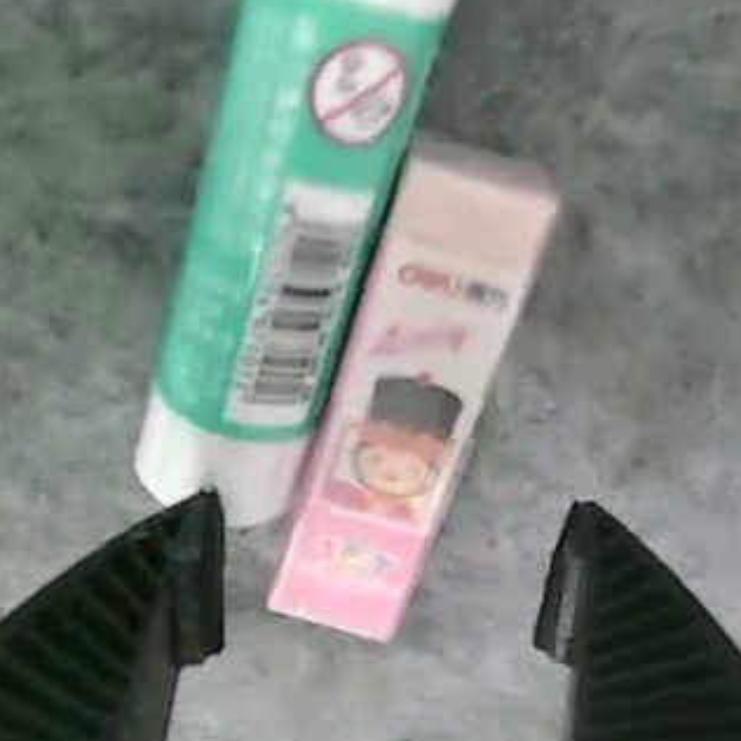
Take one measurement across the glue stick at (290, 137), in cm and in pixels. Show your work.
Actual size ≈ 1.9 cm
Opposite edges: (217, 115), (396, 171)
Size in the image = √((396 − 217)² + (171 − 115)²) = 188 px
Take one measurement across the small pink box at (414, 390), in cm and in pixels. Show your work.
Actual size ≈ 1.7 cm
Opposite edges: (340, 365), (480, 413)
Size in the image = √((480 − 340)² + (413 − 365)²) = 148 px
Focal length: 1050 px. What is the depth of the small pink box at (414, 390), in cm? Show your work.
Depth = focal length × actual size ÷ size in the image = 1050 × 1.7 ÷ 148 = 12.1 cm
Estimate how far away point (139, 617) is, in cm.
10.8
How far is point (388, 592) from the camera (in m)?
0.14
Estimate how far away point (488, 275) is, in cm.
11.3
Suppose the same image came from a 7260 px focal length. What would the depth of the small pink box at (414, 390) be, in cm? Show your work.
Depth = focal length × actual size ÷ size in the image = 7260 × 1.7 ÷ 148 = 83.4 cm
